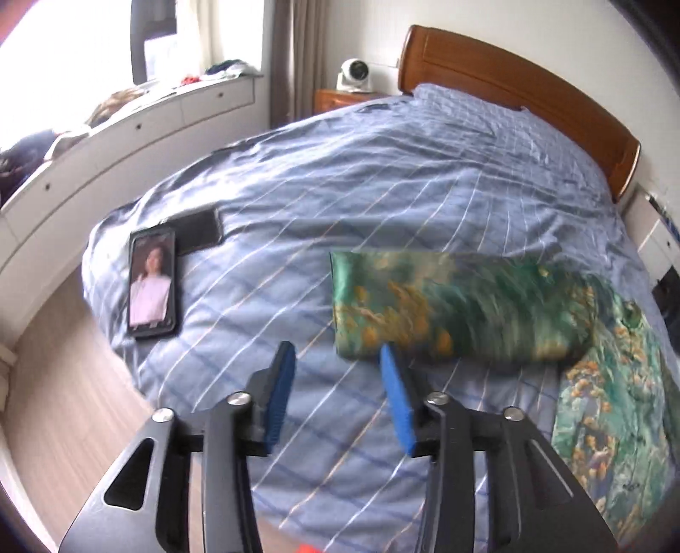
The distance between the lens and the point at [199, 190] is 40.6 centimetres.
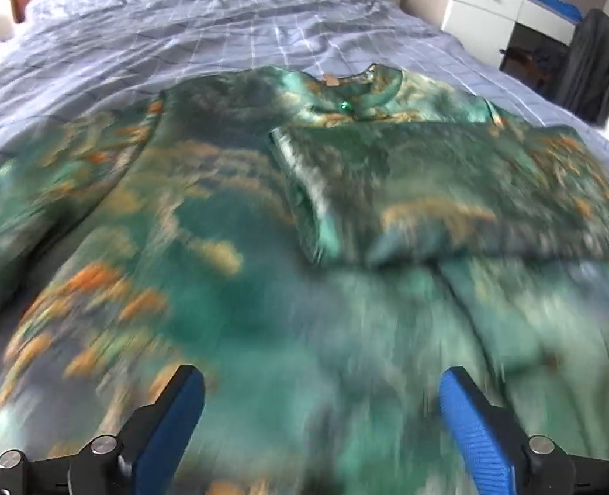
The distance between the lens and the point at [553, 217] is 24.3 centimetres.
